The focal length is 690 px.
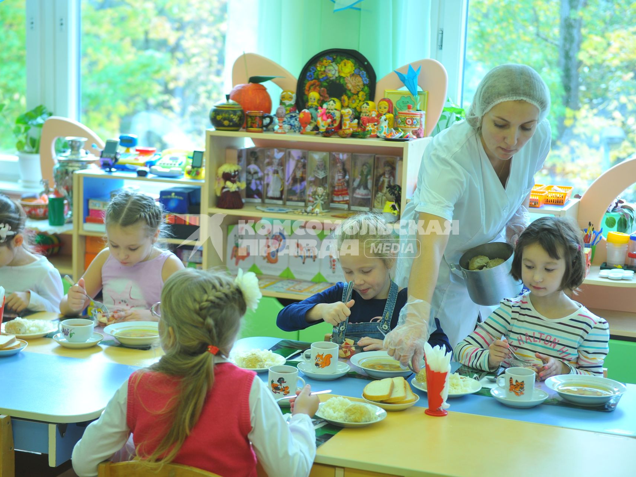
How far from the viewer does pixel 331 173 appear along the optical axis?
115 inches

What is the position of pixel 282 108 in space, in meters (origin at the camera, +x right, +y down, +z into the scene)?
(-0.14, -0.52, 2.73)

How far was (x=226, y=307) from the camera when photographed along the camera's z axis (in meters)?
1.23

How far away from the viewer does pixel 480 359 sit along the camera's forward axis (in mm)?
1688

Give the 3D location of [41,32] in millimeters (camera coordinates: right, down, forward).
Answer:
(-1429, -1065, 3546)

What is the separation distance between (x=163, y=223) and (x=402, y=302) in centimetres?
90

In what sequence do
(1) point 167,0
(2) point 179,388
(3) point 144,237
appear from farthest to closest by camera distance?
(1) point 167,0, (3) point 144,237, (2) point 179,388

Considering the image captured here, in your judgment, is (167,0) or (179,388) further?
(167,0)

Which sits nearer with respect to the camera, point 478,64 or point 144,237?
point 144,237

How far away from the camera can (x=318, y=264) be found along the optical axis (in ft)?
9.94

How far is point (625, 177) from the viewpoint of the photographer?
8.79ft

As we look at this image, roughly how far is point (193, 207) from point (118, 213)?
0.82 meters

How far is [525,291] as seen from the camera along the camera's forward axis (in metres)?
1.99

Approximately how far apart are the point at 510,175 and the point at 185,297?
111cm

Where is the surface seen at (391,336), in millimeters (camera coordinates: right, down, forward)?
(174, 231, 1620)

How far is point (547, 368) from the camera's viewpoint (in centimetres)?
164

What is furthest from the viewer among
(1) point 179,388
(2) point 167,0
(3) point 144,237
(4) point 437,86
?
(2) point 167,0

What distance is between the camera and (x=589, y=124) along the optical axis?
2850 mm

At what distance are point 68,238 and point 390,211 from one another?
1680 millimetres

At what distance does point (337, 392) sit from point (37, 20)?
9.49ft

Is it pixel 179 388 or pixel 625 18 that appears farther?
pixel 625 18

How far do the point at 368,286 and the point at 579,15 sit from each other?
1.65 metres

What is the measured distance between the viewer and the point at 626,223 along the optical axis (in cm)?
272
